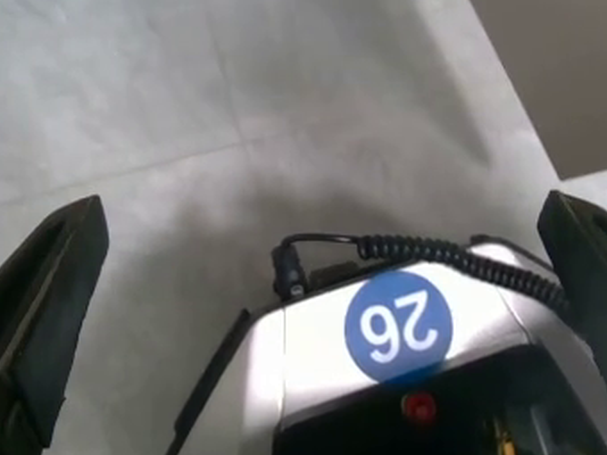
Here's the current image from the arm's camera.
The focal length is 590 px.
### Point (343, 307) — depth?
494 mm

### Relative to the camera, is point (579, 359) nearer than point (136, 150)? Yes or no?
yes

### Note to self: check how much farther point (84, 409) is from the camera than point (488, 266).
177 mm

